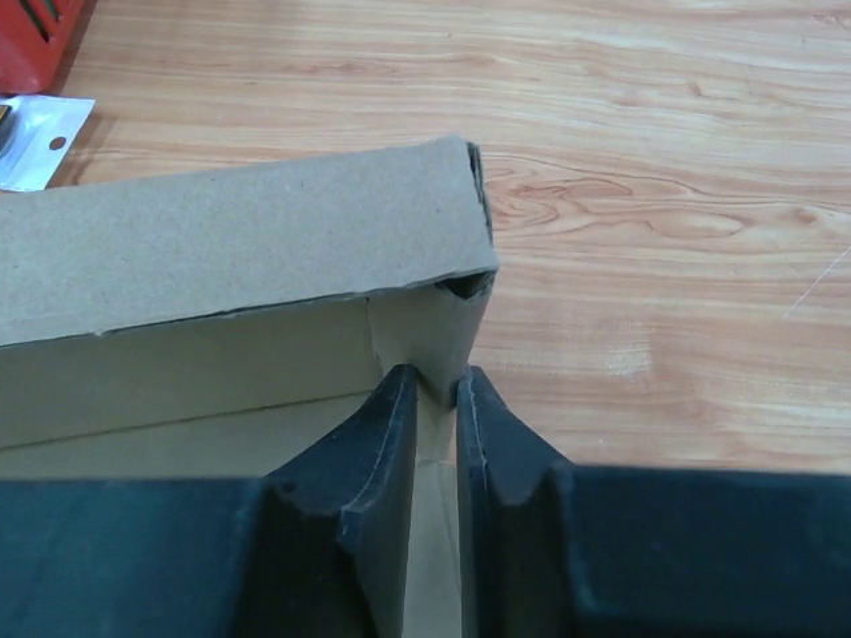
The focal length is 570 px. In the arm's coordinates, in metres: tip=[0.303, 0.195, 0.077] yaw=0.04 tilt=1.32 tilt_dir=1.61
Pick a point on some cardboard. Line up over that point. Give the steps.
Cardboard: pixel (146, 326)
Spot straight below the gripper: (410, 384)
Error right in the picture ≈ -0.045 m
Error up in the picture ≈ -0.007 m (measured in the arm's xy plane; from this camera angle, the point appears above the landing spot)
Picture right, in the arm's axes = (cos(yaw), sin(yaw)) = (cos(0.04), sin(0.04)) = (0.999, 0.040)
Picture up, in the arm's axes = (-sin(yaw), cos(yaw)) = (-0.040, 0.999)
Move = error right * picture right + error up * picture up = -0.045 * (0.999, 0.040) + (-0.007) * (-0.040, 0.999) = (-0.045, -0.009) m
New position = tip + move = (0.303, 0.195) + (-0.045, -0.009) = (0.258, 0.186) m
Length of the move = sqrt((-0.045)^2 + (-0.009)^2) = 0.046 m
Lined up to begin with (within 0.02 m)? 0.046 >= 0.02, so no
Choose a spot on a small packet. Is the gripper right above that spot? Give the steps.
Small packet: pixel (1, 145)
Spot straight below the gripper: (410, 384)
Error right in the picture ≈ -0.182 m
Error up in the picture ≈ 0.125 m
Picture right, in the arm's axes = (cos(yaw), sin(yaw)) = (cos(0.04), sin(0.04)) = (0.999, 0.040)
Picture up, in the arm's axes = (-sin(yaw), cos(yaw)) = (-0.040, 0.999)
Move = error right * picture right + error up * picture up = -0.182 * (0.999, 0.040) + 0.125 * (-0.040, 0.999) = (-0.187, 0.118) m
New position = tip + move = (0.303, 0.195) + (-0.187, 0.118) = (0.116, 0.313) m
Length of the move = sqrt((-0.187)^2 + 0.118^2) = 0.221 m
Lined up (within 0.02 m)? 0.221 >= 0.02, so no
